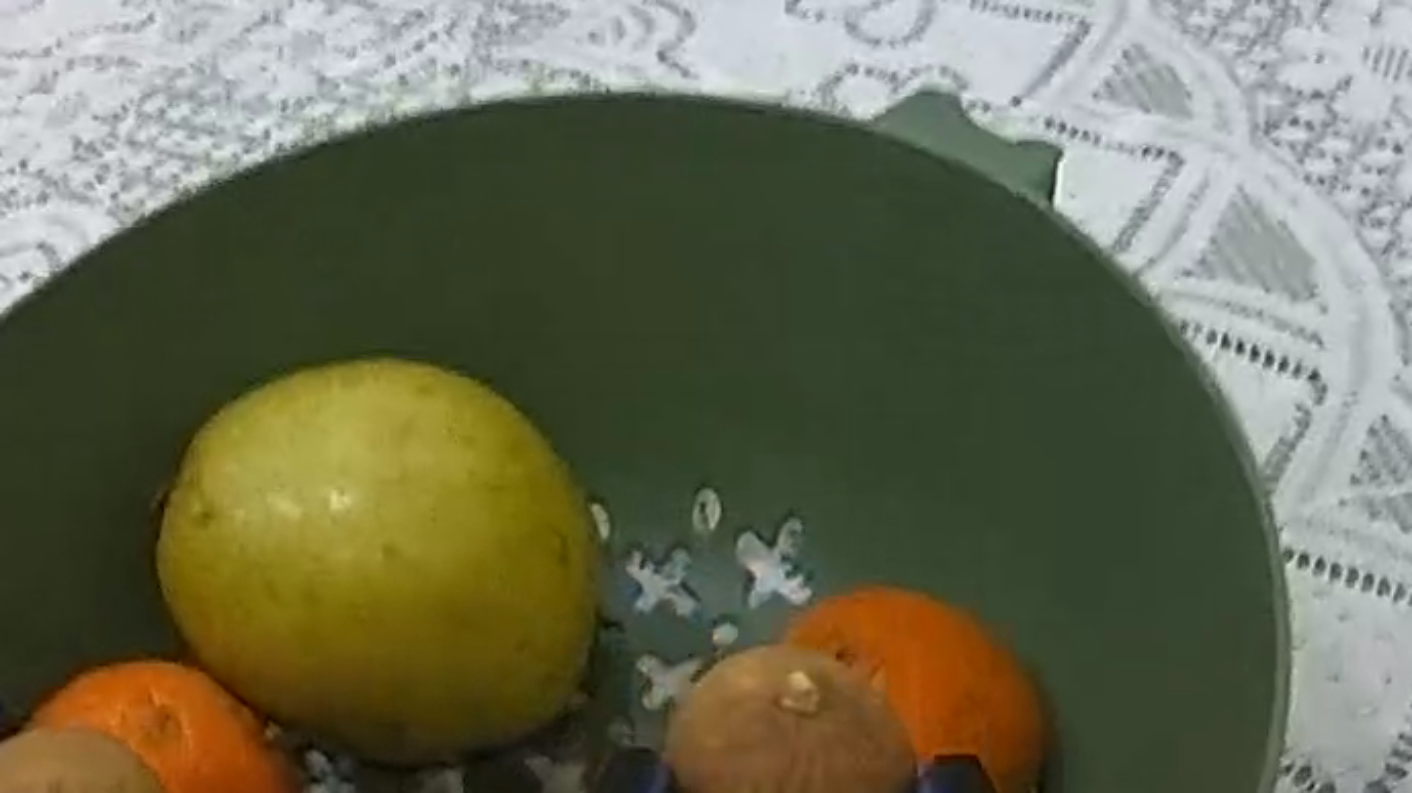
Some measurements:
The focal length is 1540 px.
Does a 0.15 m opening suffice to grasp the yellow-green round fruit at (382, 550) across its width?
Yes
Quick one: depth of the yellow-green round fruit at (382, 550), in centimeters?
21.6 cm, roughly.
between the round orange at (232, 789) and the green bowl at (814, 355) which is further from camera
I think the green bowl.
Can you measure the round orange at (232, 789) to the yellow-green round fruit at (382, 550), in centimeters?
Best guess: 4.1 cm.
